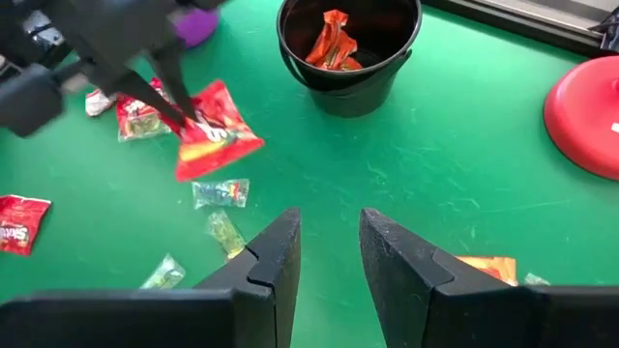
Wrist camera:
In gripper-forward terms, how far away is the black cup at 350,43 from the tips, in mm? 345 mm or so.
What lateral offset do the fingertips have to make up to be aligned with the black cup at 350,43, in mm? Probably 45 mm right.
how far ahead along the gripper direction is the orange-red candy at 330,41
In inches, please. 12.8 in from the fingertips.
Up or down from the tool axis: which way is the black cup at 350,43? Move the gripper up.
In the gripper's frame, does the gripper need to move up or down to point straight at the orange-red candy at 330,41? The gripper should go up.
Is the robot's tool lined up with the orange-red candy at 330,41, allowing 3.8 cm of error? No
